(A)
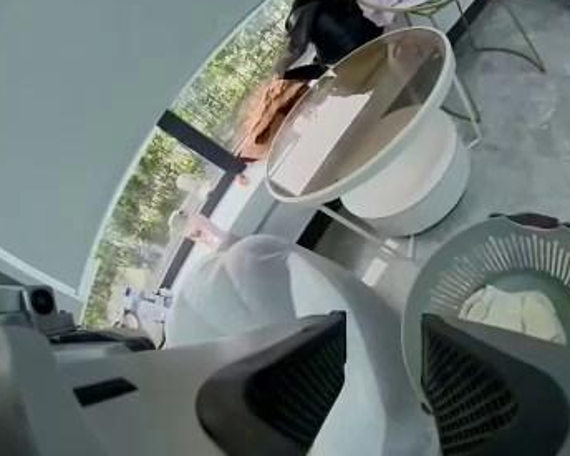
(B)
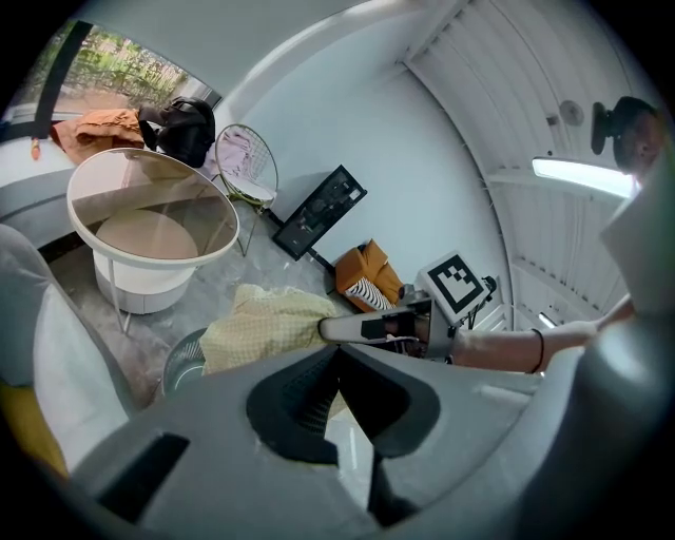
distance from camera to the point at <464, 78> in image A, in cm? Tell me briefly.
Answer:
Depth: 80.0 cm.
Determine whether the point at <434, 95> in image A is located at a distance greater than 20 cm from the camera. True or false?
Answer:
True.
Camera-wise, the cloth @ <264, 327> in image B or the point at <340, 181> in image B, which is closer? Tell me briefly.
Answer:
Looks like the cloth @ <264, 327> in image B.
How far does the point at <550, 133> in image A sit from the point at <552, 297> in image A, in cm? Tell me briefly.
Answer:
52.7 cm or so.
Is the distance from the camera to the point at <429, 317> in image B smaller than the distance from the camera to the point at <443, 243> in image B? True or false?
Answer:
True.
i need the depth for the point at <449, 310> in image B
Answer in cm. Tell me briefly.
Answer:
13.6 cm or so.
